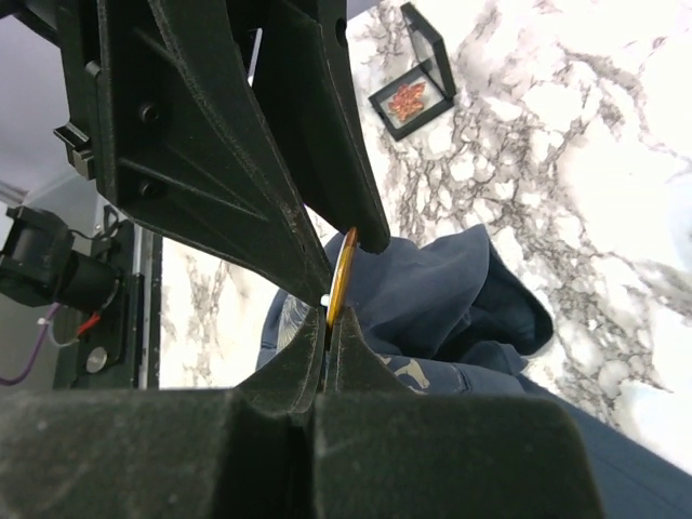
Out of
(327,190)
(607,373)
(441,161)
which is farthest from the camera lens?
(441,161)

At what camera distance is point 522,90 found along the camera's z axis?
1.298 feet

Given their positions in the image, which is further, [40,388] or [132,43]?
[40,388]

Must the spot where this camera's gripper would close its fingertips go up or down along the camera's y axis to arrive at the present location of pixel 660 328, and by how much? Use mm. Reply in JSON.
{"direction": "down", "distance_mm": 24}

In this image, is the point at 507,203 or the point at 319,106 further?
the point at 507,203

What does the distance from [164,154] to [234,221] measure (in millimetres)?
29

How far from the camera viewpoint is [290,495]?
0.056m

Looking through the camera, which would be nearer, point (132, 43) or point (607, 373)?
point (132, 43)

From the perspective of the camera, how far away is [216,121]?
0.360ft

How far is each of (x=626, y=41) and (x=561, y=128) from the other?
0.100 m

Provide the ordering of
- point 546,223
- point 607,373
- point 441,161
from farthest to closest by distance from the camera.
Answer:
point 441,161 → point 546,223 → point 607,373

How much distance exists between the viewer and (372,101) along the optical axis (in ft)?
1.505

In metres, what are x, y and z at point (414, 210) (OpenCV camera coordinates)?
(0.061, -0.048, 0.393)

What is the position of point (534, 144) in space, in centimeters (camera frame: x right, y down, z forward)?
(16.2, -10.3, 36.9)

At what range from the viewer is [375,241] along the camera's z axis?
0.543ft

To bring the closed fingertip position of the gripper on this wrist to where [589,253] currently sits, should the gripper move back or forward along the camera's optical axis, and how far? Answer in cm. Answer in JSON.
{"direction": "forward", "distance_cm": 16.6}

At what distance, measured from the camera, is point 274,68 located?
0.487ft

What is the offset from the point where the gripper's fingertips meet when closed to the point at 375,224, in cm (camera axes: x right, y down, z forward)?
(1.6, -3.4, 1.2)

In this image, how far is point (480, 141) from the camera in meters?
0.393

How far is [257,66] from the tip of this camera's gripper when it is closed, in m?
0.094

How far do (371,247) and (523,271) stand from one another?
8.15 inches

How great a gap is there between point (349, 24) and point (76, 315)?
51.0 centimetres

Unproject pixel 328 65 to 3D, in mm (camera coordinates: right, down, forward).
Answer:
(-7, -65, 140)

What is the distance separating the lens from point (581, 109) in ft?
1.192

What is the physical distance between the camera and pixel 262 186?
0.406 feet

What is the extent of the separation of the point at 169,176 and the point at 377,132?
0.349 metres

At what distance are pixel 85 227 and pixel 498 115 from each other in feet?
1.876
